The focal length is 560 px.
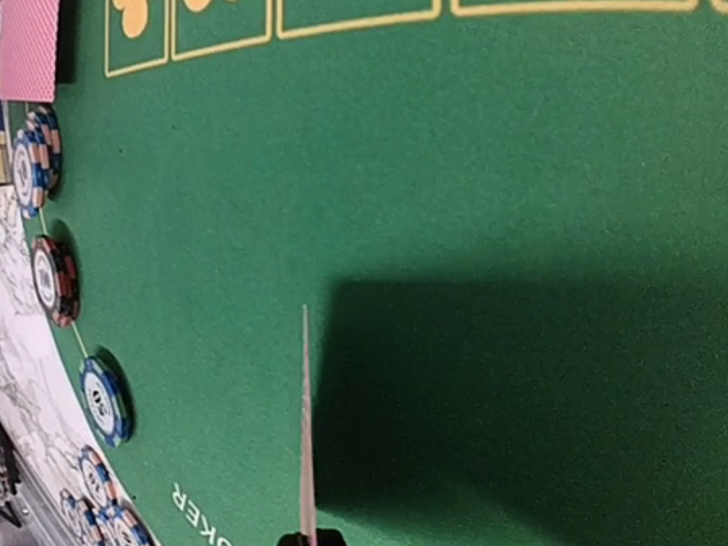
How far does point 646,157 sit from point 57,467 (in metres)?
0.37

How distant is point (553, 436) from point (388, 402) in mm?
38

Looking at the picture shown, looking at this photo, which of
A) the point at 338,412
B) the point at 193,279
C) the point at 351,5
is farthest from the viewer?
the point at 193,279

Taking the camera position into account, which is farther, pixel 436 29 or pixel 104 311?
pixel 104 311

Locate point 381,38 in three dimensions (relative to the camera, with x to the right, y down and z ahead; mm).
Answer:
(4, -45, 102)

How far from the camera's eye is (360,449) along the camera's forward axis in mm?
125

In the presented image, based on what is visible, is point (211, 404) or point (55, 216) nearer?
point (211, 404)

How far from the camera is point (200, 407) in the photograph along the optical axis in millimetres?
169

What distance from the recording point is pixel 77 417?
0.26 meters

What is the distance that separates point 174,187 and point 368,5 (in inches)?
3.27

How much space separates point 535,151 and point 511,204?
0.01 meters

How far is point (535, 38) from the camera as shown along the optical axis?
83 mm

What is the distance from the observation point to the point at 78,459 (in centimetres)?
26.6

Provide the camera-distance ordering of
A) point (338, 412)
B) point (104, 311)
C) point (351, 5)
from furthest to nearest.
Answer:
point (104, 311) → point (338, 412) → point (351, 5)

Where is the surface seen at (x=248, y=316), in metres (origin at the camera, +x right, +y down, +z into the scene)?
(-0.030, 0.011, 0.143)

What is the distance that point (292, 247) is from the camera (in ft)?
0.42

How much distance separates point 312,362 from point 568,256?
67 mm

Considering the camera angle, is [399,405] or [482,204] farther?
[399,405]

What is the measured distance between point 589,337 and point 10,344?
0.38 m

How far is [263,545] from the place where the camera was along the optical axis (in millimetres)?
161

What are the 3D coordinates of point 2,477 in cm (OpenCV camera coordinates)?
(-35.0, 20.3, 44.2)

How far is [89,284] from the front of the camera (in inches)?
8.21

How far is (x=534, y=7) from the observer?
0.08 m
